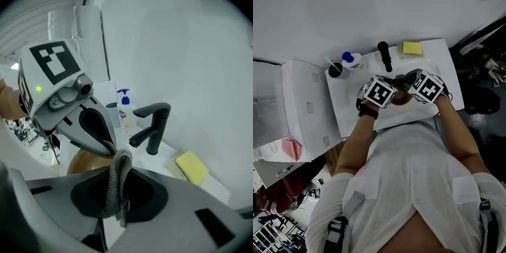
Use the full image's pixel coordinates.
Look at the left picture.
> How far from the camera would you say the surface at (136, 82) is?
32.3 centimetres
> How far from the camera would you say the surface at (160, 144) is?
28.2 centimetres
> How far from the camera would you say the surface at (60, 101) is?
6.9 centimetres
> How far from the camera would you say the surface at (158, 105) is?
16.0 centimetres
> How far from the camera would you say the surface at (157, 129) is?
18.9 centimetres
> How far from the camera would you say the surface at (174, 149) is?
27.2 centimetres
